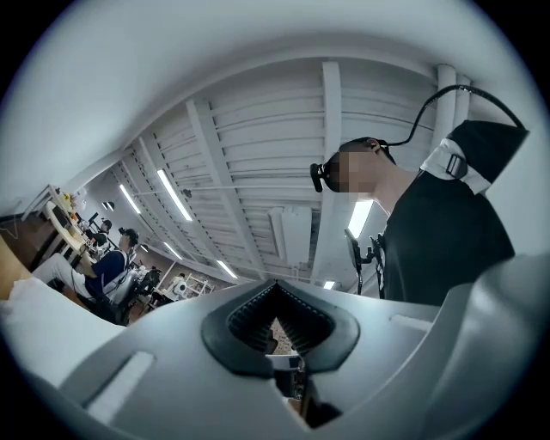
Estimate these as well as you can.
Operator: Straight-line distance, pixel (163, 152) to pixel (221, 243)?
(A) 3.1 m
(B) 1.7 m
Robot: (A) 3.1 m
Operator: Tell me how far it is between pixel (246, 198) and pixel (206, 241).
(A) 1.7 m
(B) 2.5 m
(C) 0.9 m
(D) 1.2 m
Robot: (B) 2.5 m
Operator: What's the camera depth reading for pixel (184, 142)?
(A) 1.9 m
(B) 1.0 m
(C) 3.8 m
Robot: (A) 1.9 m
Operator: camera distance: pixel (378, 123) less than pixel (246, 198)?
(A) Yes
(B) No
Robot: (A) Yes
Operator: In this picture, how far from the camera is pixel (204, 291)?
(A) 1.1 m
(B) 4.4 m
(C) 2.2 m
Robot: (B) 4.4 m
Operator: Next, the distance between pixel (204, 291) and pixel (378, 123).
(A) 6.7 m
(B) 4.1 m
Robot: (A) 6.7 m
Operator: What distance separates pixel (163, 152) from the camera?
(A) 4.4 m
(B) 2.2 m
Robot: (B) 2.2 m
